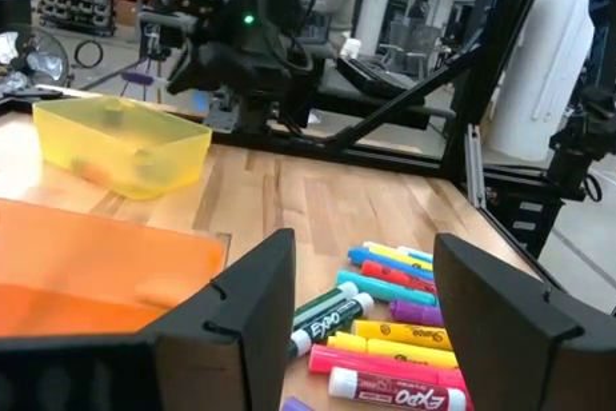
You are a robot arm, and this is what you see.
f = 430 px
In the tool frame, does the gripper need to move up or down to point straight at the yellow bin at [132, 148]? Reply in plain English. In the end effector's frame, pointing straight at the yellow bin at [132, 148] requires the gripper to move down.
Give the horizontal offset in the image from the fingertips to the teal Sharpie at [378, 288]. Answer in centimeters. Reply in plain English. With respect to the gripper tips, the lateral displacement of the teal Sharpie at [378, 288] is 3.3 cm to the right.
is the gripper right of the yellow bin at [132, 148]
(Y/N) Y.
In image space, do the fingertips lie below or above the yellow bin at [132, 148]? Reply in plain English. In the picture, the fingertips are below the yellow bin at [132, 148].
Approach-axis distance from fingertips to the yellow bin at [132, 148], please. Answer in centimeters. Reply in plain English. Measured along the approach axis, the fingertips are short of the yellow bin at [132, 148] by 33.9 cm.
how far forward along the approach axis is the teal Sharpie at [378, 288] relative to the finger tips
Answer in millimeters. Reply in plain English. The axial distance from the jaws to the teal Sharpie at [378, 288] is 242 mm.
